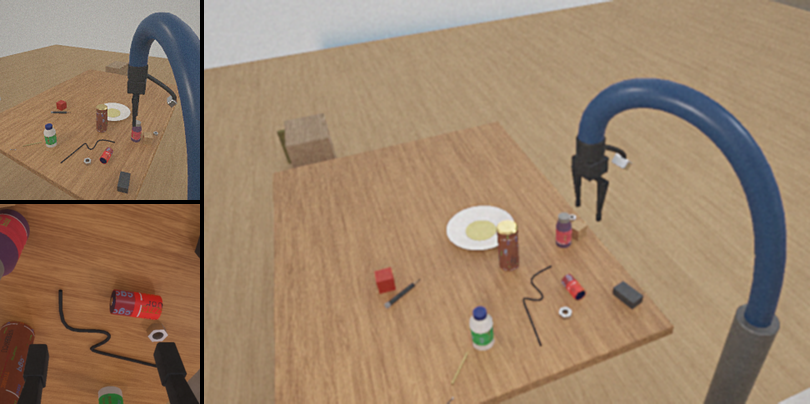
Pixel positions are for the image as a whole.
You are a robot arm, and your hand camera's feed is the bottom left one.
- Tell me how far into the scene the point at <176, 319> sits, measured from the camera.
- approx. 13.8 inches
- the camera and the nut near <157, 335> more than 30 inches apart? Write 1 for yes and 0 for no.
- 0
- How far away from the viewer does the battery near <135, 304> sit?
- approx. 11.3 inches
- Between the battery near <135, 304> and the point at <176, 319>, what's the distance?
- approx. 3.8 inches
